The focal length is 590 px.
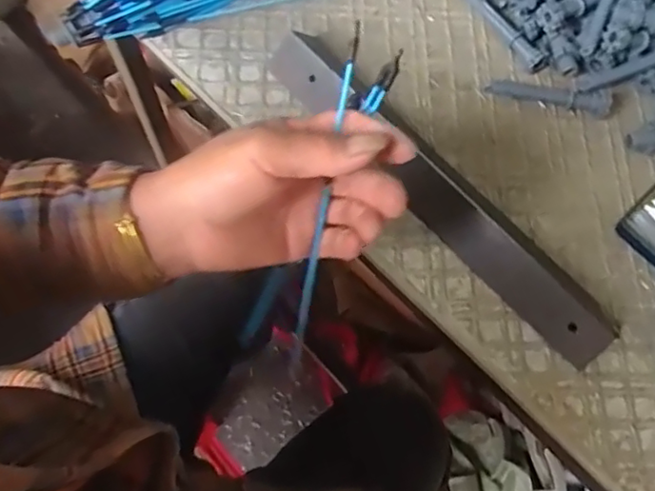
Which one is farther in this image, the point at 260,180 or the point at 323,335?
the point at 323,335

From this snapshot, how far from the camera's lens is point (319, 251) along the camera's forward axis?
1.127ft

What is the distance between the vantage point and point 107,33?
0.446 m

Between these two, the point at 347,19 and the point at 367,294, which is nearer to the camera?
the point at 347,19

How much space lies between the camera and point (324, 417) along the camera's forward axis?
0.648 meters

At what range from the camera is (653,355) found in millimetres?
406

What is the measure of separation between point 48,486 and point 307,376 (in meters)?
0.929

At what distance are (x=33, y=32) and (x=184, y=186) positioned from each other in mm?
1161

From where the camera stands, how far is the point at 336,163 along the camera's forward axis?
0.928 feet

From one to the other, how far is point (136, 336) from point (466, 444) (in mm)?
673

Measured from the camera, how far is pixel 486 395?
998 millimetres

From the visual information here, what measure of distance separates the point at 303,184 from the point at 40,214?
138 mm

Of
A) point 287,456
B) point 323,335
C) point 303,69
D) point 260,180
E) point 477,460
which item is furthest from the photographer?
point 323,335

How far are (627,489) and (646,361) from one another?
0.279ft

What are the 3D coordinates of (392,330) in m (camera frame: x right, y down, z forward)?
(0.130, 0.169, 1.173)

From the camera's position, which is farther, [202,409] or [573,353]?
[202,409]

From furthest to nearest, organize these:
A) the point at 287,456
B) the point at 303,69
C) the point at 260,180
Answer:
the point at 287,456
the point at 303,69
the point at 260,180

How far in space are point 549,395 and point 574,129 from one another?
211 millimetres

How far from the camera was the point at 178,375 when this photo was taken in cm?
54.4

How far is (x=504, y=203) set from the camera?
441mm

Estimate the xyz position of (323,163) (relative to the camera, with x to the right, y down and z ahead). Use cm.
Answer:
(-0.2, -4.0, 28.4)

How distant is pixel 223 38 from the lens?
18.56 inches

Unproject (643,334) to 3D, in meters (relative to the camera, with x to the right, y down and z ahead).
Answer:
(0.220, 0.062, 0.411)
